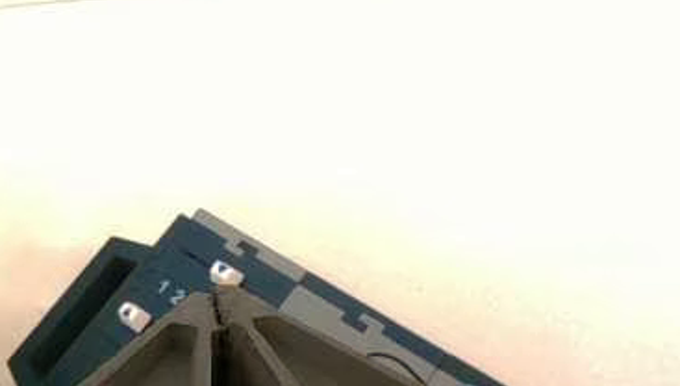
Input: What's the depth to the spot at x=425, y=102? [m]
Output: 0.654
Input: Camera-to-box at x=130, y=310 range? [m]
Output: 0.508
